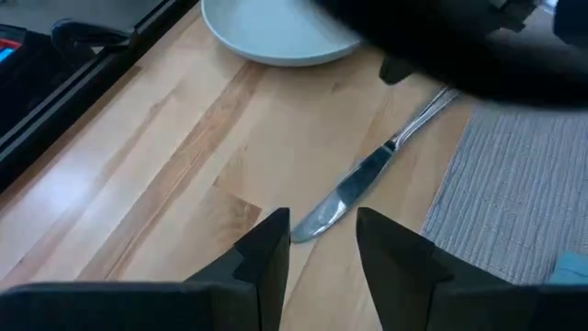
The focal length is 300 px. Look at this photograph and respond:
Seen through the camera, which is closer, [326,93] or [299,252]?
[299,252]

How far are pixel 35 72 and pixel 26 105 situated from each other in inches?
1.64

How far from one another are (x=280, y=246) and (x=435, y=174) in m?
0.187

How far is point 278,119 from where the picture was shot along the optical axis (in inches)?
10.23

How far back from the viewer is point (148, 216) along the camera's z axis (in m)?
0.222

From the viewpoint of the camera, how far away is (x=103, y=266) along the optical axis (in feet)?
0.677

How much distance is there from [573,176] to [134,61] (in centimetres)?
39.8

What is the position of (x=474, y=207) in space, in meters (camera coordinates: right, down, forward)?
(0.130, 0.028, 0.216)

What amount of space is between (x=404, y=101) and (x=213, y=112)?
0.560 feet

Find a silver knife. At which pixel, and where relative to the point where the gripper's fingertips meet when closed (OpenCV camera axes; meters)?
(362,179), offset (0.040, -0.010, 0.119)

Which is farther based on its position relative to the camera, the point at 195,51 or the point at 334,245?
the point at 195,51

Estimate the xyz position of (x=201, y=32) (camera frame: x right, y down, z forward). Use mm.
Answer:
(-102, -146, 317)

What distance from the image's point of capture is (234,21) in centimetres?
30.9

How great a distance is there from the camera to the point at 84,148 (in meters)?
0.253

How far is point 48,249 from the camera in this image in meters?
0.214

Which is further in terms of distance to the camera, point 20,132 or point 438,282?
point 20,132

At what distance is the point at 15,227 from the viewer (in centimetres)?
22.2

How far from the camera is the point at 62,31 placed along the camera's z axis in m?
0.276
